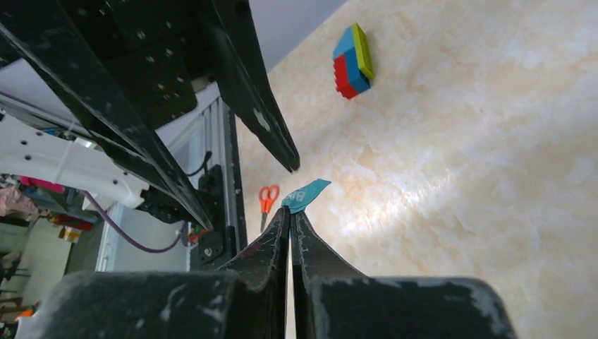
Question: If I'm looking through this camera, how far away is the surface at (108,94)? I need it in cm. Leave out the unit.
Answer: 12.1

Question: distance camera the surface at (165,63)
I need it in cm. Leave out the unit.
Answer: 16.1

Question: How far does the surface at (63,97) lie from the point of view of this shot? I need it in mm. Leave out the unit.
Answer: 134

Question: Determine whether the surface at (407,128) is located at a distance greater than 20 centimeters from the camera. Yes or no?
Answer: yes

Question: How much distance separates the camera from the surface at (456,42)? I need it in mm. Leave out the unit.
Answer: 383

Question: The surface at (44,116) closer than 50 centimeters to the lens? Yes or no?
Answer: no

